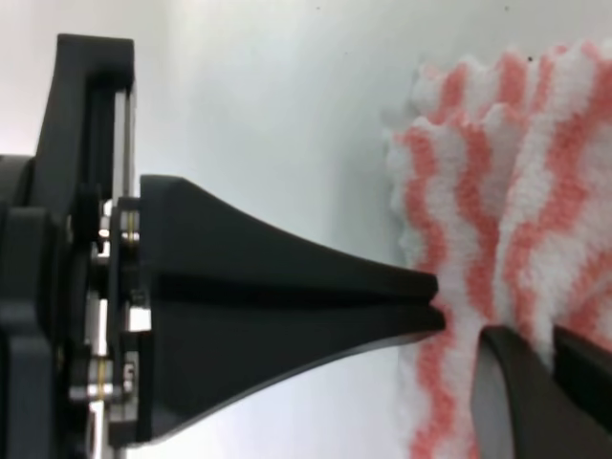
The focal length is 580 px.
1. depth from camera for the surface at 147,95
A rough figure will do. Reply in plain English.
Maybe 19 cm.
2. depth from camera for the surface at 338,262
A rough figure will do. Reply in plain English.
Maybe 12 cm.
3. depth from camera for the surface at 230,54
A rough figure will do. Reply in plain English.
Maybe 18 cm.
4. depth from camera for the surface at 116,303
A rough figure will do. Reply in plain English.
Maybe 11 cm.
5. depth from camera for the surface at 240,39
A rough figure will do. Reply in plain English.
Maybe 17 cm.
